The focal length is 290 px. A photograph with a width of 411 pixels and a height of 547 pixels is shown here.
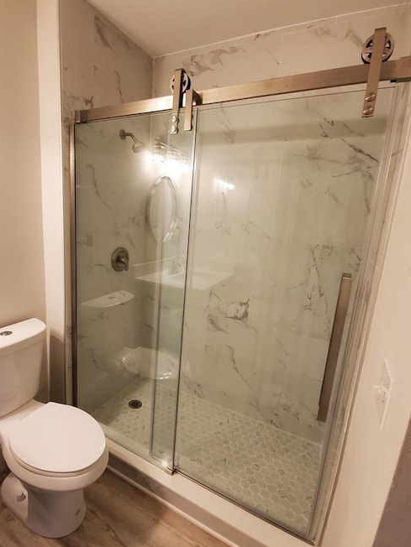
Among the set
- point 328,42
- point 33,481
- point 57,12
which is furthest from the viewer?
point 328,42

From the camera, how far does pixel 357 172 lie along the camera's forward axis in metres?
1.61

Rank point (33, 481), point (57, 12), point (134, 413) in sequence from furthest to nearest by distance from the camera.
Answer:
point (134, 413) > point (57, 12) > point (33, 481)

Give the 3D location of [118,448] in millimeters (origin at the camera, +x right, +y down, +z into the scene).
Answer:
(-502, 992, 1599)

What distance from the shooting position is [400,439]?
0.48m

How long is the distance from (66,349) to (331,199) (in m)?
1.74

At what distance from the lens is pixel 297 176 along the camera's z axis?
1721 mm

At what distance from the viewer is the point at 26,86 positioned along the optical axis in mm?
1339

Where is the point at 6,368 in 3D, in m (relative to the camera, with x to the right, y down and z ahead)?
(-0.92, 0.44, 1.26)

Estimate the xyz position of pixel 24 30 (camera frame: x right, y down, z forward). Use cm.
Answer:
(-86, -115, 129)

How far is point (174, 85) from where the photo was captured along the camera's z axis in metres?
1.24

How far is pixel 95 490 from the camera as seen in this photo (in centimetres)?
145

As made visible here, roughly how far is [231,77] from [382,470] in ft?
6.35

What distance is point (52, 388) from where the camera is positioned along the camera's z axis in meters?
1.72

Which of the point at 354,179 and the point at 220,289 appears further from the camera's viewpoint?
the point at 220,289

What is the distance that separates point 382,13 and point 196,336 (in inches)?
79.7

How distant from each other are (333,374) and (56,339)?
4.81 ft

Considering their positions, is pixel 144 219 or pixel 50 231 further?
pixel 144 219

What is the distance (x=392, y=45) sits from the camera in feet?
3.31

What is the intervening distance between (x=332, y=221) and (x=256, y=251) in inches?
18.0

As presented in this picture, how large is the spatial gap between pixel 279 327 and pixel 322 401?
593 millimetres

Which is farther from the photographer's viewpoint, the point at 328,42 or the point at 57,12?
the point at 328,42

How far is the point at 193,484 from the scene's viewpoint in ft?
4.77
